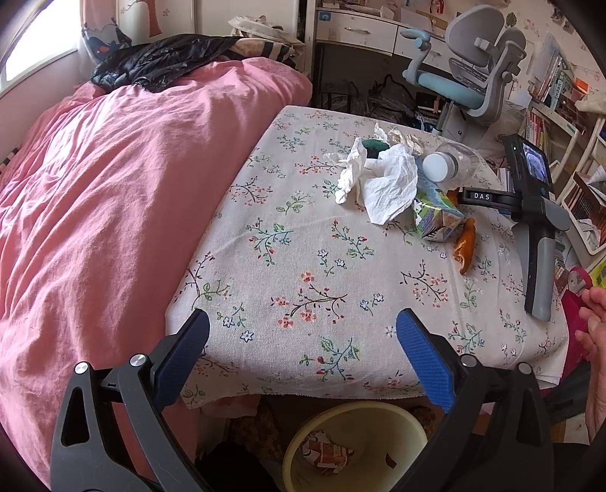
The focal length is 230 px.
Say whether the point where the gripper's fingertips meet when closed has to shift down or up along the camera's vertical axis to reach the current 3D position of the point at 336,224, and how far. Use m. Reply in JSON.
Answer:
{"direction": "up", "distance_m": 0.057}

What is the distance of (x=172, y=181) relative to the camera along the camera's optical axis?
0.695ft

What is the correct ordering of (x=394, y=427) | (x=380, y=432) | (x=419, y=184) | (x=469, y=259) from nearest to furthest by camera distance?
(x=469, y=259)
(x=419, y=184)
(x=394, y=427)
(x=380, y=432)

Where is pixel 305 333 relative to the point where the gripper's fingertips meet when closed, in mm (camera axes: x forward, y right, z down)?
(34, 4, 29)

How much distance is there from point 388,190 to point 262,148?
0.194 meters

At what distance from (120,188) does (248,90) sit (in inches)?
14.32

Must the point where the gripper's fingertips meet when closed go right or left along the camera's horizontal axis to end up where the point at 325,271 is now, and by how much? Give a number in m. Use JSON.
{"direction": "right", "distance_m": 0.022}

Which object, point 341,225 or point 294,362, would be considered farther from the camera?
point 341,225

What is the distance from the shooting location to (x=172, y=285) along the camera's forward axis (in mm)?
181

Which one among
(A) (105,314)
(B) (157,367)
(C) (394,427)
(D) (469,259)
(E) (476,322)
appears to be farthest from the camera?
(C) (394,427)

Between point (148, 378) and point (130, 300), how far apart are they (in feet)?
0.386

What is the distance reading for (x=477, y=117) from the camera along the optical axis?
1.894 feet

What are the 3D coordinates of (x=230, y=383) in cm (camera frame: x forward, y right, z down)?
(18.1, -6.5, 12.6)

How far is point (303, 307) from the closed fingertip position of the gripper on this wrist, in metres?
0.049

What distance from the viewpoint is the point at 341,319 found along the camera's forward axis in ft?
0.572

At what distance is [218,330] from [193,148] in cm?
22.2

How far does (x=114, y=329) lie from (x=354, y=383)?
0.626 ft

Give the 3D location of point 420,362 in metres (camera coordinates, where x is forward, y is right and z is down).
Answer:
(0.082, 0.052, 0.050)

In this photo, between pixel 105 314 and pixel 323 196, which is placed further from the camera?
pixel 323 196

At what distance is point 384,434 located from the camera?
0.317m

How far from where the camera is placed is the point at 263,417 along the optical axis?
1.288 ft

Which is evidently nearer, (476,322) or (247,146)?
(476,322)

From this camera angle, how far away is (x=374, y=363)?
0.152 m

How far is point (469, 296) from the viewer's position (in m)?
0.192

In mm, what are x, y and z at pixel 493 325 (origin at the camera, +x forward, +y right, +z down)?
(168, 197, 81)

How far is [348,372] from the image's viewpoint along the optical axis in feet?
0.492

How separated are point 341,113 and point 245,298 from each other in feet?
1.474
